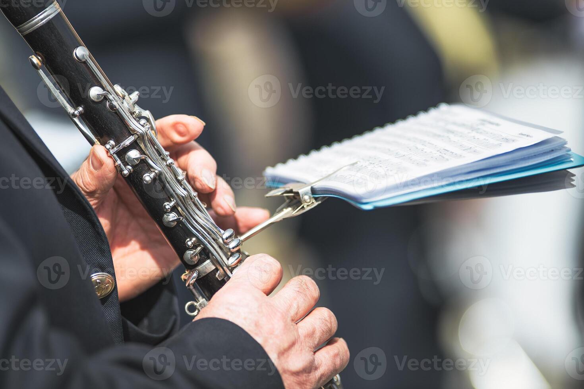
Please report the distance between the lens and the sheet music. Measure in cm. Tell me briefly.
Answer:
Estimated at 35.6 centimetres.
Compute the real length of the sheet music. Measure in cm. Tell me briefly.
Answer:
Probably 18.0 centimetres.
